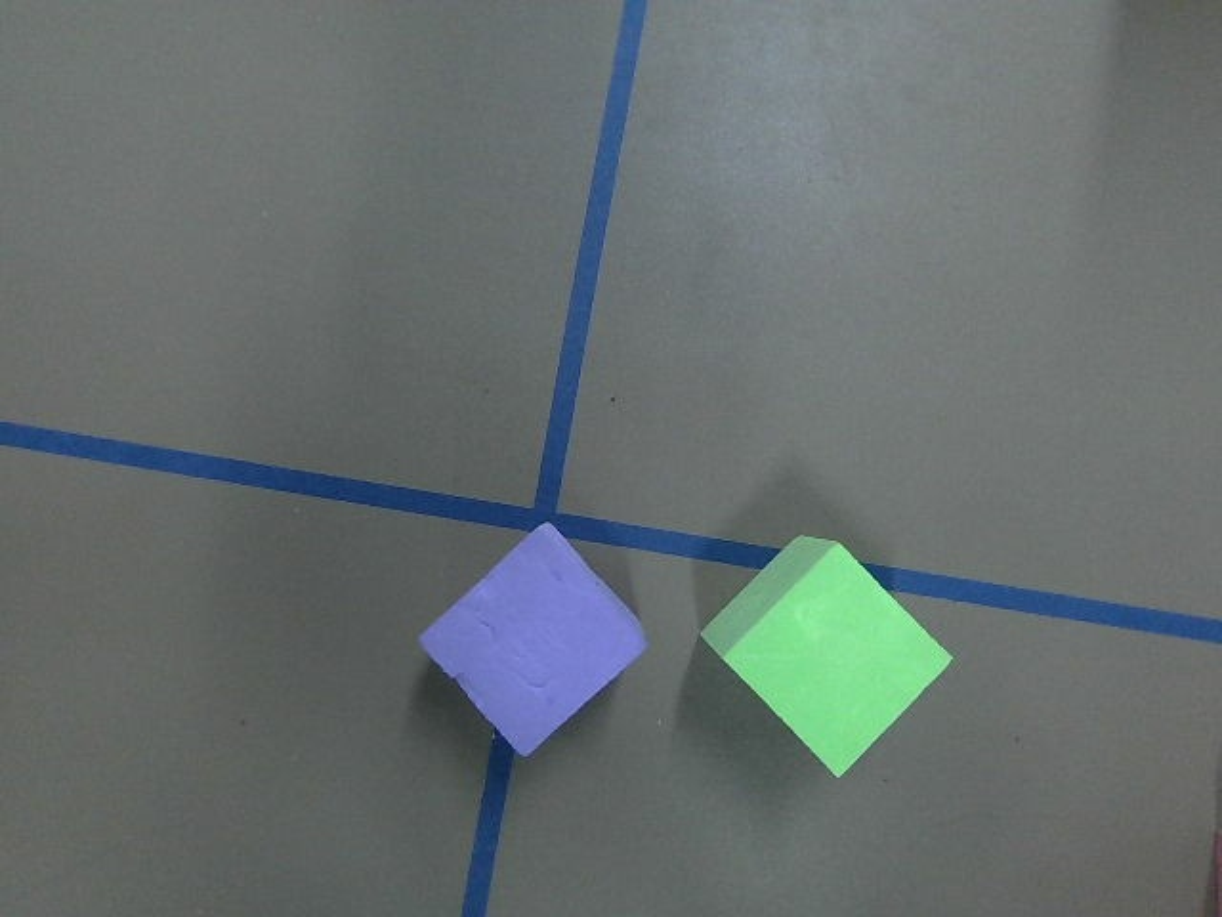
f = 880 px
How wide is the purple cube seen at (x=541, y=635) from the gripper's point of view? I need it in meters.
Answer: Looks like 0.063 meters.
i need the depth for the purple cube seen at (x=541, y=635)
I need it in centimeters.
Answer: The depth is 31.8 centimeters.
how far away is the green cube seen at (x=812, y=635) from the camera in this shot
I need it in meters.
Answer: 0.318 meters, roughly.
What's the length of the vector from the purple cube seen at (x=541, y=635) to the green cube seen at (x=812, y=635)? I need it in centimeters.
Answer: About 9.8 centimeters, straight-line.
